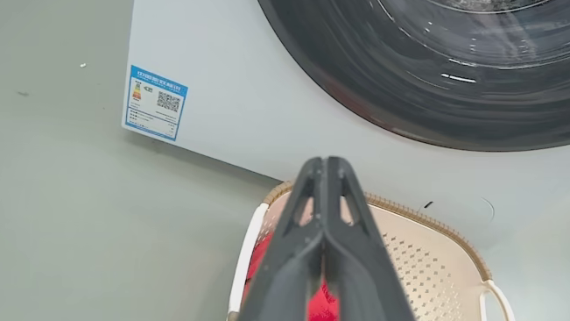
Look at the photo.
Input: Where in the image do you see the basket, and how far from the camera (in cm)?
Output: x=439, y=269, 53.8 centimetres
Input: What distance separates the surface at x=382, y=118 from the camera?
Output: 45.9 centimetres
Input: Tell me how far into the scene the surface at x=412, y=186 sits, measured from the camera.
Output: 58.8 centimetres
